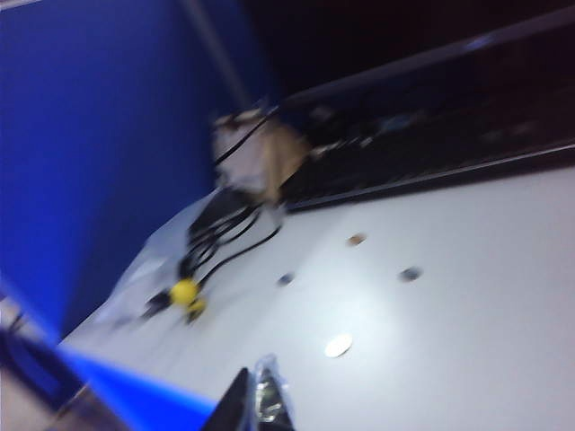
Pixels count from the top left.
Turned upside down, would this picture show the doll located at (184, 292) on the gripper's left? no
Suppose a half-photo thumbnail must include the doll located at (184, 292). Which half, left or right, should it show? left
